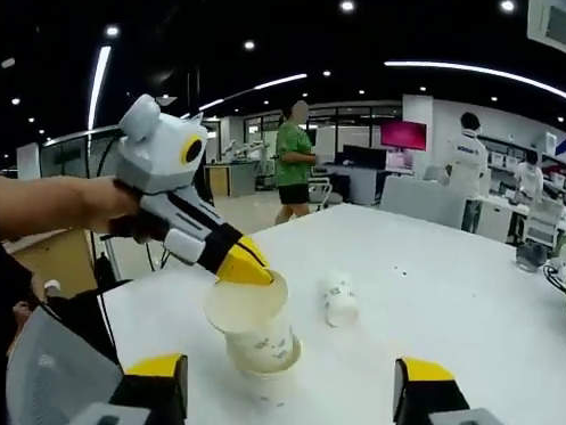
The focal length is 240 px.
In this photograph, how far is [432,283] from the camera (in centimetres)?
49.0

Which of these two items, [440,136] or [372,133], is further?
[372,133]

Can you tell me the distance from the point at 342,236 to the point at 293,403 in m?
0.63

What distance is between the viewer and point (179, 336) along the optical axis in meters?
0.34

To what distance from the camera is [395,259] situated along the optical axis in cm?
62.7

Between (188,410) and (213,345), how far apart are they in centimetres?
12.8

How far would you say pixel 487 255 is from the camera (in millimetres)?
625

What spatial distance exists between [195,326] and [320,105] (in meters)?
6.12

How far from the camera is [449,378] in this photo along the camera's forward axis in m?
0.06

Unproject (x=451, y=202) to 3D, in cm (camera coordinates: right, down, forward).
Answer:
(79.3, -7.4, 93.4)

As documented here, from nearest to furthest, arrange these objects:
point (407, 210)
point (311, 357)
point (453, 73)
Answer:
point (311, 357) → point (407, 210) → point (453, 73)

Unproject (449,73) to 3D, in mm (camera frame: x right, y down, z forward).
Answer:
(2966, -2687, 3059)

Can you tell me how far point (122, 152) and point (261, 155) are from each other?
17.826ft

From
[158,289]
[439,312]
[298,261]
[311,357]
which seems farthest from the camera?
[298,261]

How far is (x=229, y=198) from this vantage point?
5064mm

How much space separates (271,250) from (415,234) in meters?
0.56

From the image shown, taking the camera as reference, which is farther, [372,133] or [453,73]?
[372,133]

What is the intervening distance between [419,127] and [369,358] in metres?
3.06

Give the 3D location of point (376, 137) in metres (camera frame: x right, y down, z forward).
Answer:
(2.147, -1.807, 5.127)

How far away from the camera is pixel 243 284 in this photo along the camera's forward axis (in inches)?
7.81

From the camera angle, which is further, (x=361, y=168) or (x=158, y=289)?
(x=361, y=168)

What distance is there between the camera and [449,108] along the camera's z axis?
12.552ft

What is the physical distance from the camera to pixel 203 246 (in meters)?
0.18
